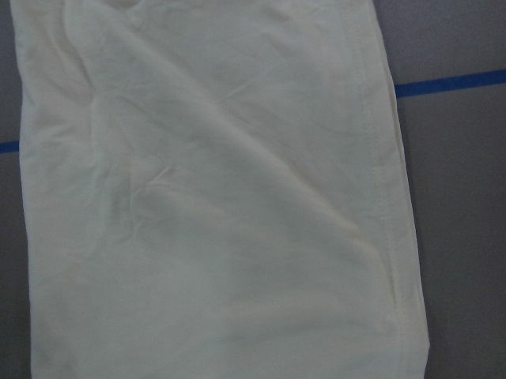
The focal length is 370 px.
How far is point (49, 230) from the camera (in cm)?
30.6
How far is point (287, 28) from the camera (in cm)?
29.0
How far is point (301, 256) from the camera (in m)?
0.271
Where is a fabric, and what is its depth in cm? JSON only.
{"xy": [220, 229], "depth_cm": 28.7}
